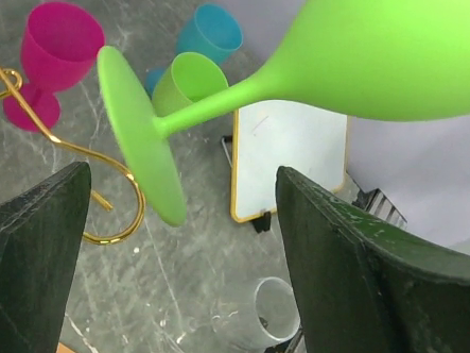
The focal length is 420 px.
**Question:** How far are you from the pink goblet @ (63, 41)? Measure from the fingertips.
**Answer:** 15.5 inches

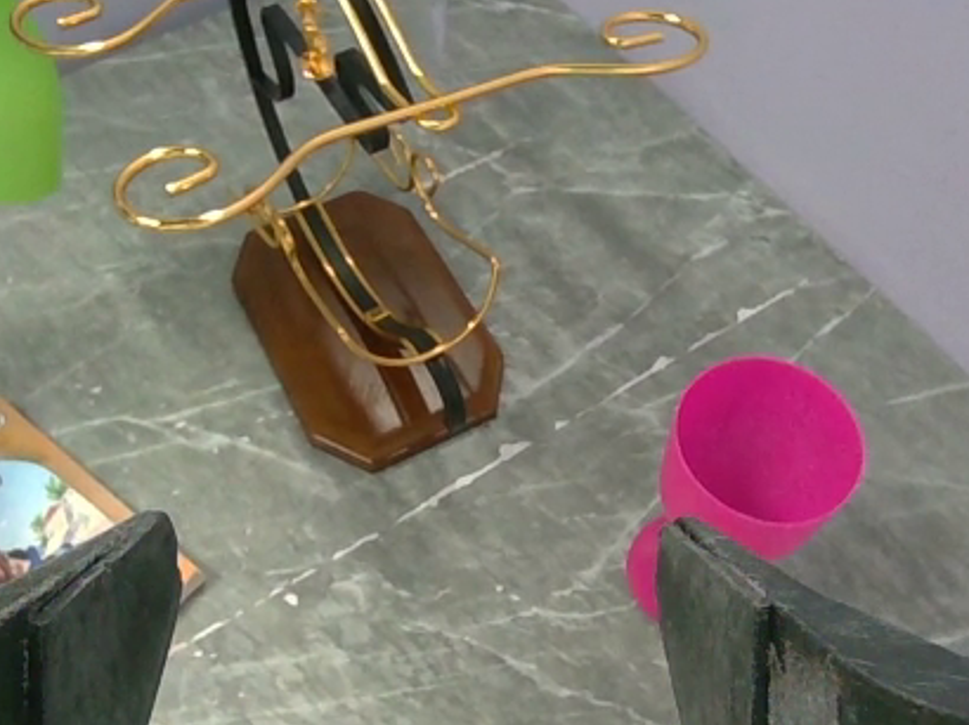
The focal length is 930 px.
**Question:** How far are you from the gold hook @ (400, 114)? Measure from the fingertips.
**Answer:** 9.4 inches

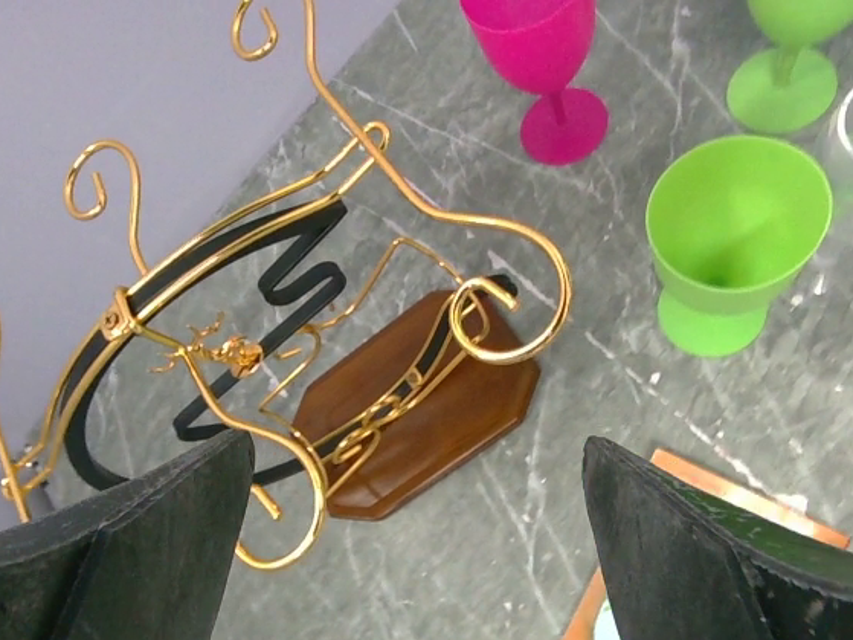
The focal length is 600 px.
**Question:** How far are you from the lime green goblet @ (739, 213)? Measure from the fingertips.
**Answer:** 12.0 inches

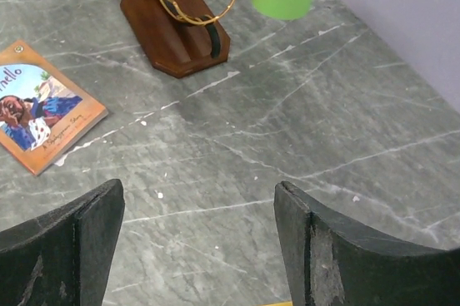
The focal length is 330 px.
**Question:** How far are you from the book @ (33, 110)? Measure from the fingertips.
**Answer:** 15.9 inches

